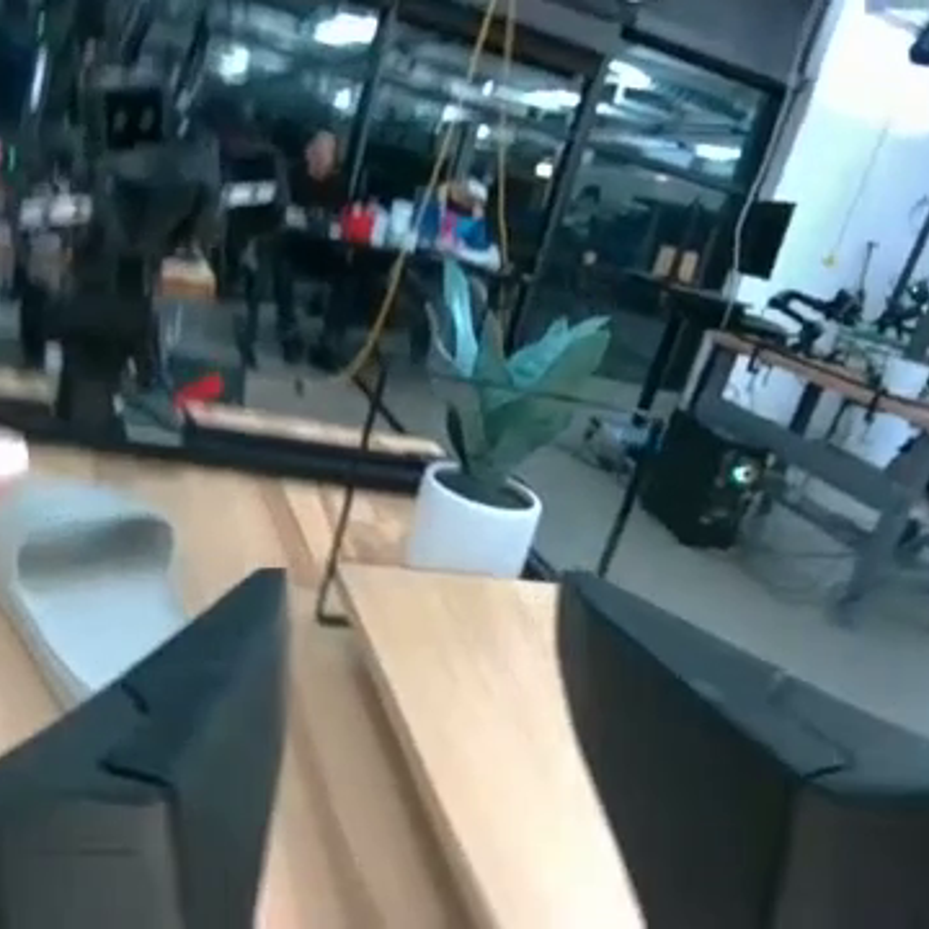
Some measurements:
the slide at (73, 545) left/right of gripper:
left
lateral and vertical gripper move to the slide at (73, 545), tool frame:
left: 7 in, down: 6 in
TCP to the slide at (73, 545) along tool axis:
14 in
